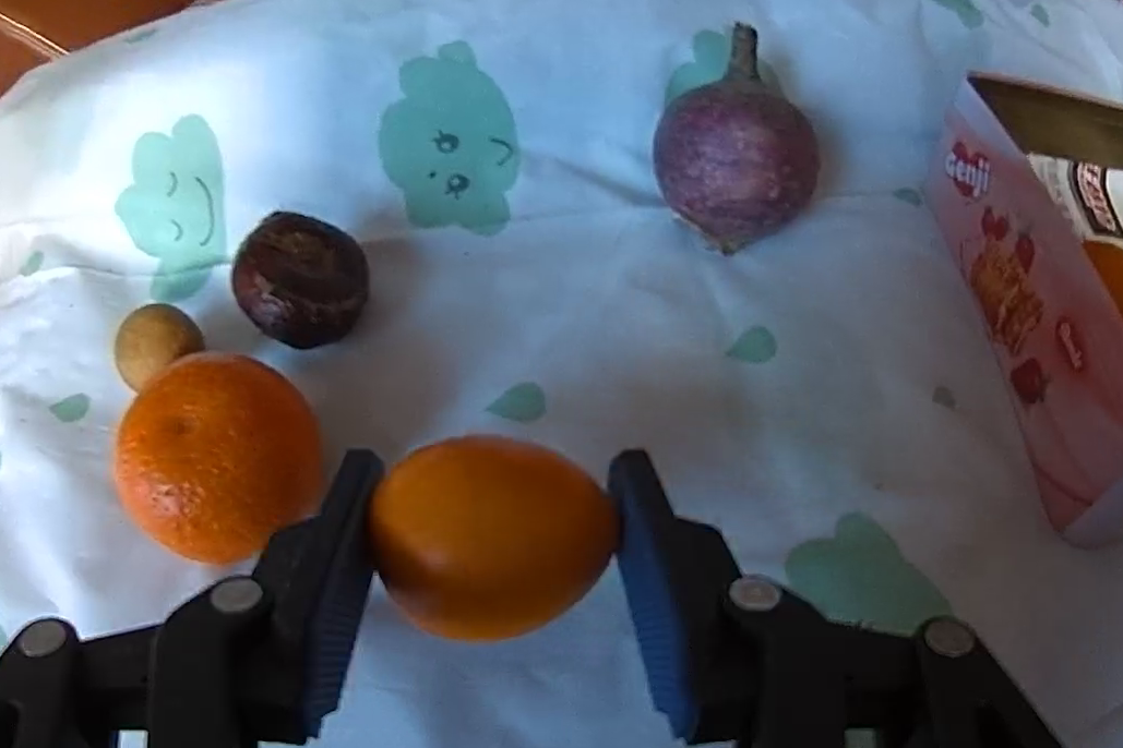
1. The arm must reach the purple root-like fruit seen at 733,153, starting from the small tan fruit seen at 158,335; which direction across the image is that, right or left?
right
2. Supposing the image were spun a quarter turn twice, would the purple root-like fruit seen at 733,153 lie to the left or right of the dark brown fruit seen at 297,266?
left
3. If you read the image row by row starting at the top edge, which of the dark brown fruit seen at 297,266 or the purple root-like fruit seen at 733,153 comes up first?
the purple root-like fruit
